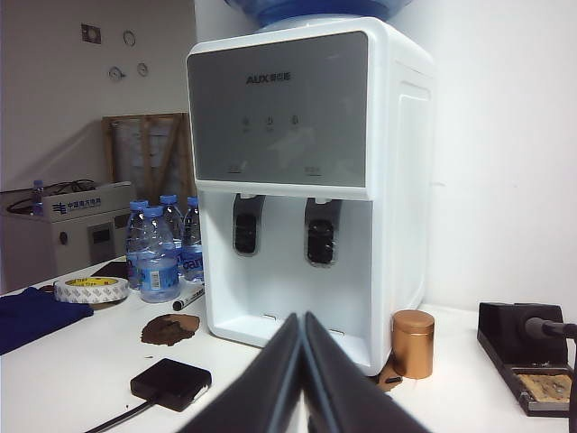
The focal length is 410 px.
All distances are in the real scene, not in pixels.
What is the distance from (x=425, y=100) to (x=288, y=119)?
0.214 meters

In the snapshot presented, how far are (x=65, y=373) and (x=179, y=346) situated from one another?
0.134m

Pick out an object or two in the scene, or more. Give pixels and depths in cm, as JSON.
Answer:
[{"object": "adpator box", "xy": [172, 383], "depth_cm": 43.2}]

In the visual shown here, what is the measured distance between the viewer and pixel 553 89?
0.538m

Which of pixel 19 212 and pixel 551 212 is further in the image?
pixel 19 212

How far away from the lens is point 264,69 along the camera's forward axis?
441 millimetres

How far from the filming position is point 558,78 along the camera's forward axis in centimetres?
53.2

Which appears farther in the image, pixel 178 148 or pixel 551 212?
pixel 178 148

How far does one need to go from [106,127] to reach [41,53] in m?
0.453

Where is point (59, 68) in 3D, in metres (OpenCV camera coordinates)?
(-1.202, -0.755, 2.110)

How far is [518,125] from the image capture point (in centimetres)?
56.2

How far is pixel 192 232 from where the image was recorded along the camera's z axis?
2.608 feet

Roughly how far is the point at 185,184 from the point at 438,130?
1713 mm

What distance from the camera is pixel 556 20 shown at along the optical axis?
522 mm

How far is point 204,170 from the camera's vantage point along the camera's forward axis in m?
0.506

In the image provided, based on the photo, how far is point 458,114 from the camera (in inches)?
23.28

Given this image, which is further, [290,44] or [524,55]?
[524,55]

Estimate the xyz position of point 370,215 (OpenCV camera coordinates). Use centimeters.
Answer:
(8.3, 0.0, 43.7)
